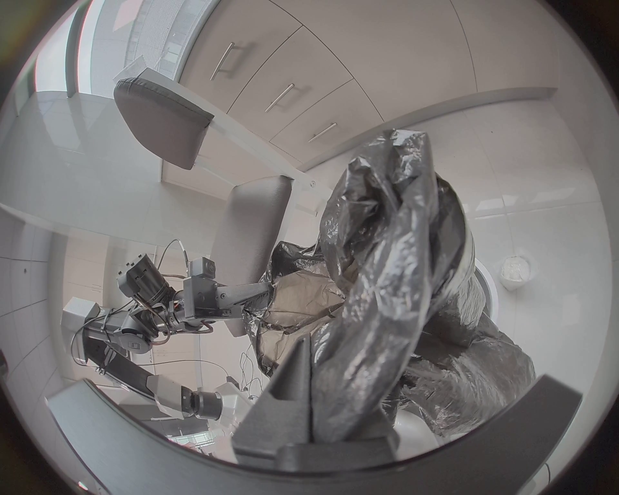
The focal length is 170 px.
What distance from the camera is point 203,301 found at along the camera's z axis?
173 millimetres

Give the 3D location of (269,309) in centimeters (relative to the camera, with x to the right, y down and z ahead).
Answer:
(-5.0, 7.5, 19.6)

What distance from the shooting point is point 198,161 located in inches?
17.52

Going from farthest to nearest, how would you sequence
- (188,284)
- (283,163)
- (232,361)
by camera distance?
(232,361)
(283,163)
(188,284)

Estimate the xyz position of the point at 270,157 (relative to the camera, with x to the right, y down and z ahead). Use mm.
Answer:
(-75, -175, 295)

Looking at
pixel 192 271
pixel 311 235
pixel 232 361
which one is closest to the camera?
pixel 192 271

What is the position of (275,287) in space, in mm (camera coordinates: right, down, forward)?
(-41, 48, 197)

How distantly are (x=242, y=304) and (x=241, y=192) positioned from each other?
1.229 feet

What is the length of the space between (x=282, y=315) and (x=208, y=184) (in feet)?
3.907

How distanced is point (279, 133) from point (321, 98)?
246 millimetres

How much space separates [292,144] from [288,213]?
1.766 ft

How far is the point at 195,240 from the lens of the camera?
1099 mm

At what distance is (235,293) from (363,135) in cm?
77.6

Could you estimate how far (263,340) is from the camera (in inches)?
7.46

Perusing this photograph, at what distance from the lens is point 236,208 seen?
46.1 centimetres

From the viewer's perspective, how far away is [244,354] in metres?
1.132

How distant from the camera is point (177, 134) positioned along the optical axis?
0.708 feet

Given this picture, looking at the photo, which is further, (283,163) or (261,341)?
(283,163)

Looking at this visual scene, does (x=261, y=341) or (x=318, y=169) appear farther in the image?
(x=318, y=169)

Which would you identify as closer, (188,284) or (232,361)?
(188,284)

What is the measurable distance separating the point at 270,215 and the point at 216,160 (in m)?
0.766

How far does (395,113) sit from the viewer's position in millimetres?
472

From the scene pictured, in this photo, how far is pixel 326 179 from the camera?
0.849 meters
